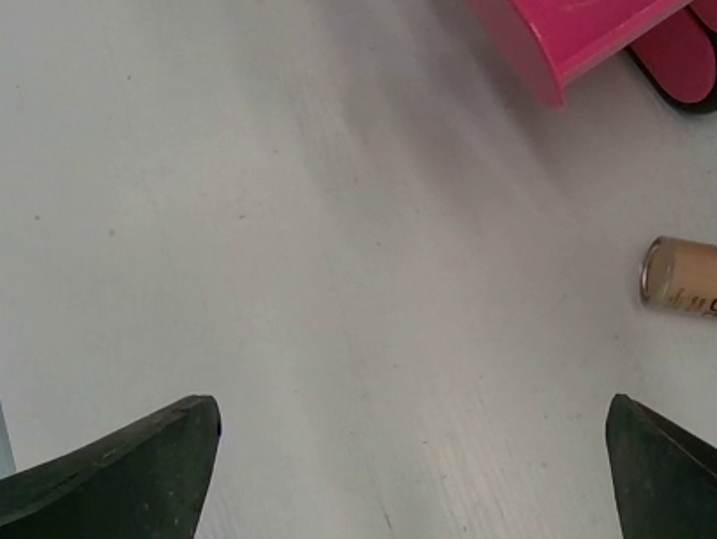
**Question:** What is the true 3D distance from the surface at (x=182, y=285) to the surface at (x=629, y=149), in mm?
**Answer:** 253

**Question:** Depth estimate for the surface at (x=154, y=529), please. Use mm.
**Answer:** 120

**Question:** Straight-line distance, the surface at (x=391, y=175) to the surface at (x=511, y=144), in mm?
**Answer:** 70

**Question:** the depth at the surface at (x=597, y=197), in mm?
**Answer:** 373

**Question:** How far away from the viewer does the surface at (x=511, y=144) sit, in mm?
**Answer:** 384

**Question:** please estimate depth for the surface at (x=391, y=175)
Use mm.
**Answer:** 379

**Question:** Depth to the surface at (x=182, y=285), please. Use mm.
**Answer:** 361

